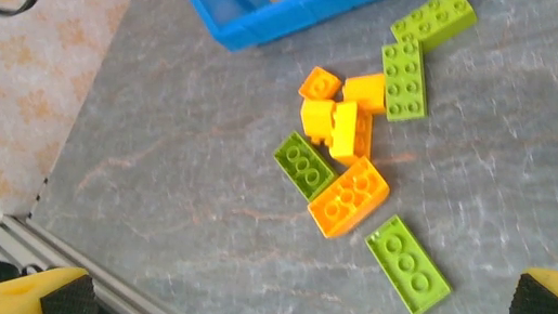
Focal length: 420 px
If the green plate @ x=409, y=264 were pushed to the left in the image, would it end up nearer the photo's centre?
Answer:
yes
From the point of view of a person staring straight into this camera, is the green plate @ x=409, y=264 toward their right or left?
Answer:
left
